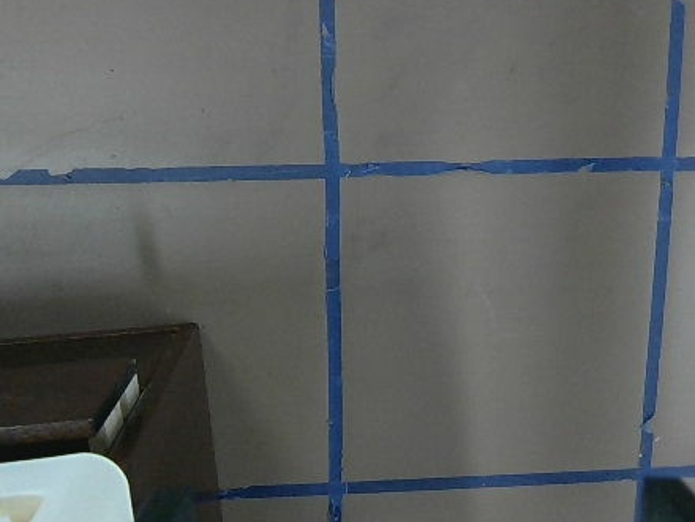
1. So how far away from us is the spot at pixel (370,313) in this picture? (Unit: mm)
528 mm
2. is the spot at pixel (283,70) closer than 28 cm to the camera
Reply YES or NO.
NO
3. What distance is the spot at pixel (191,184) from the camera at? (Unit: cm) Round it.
50 cm
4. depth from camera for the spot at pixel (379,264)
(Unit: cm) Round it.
52 cm
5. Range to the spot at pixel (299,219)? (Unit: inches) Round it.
20 in
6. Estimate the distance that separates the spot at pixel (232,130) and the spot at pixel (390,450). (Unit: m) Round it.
0.26 m
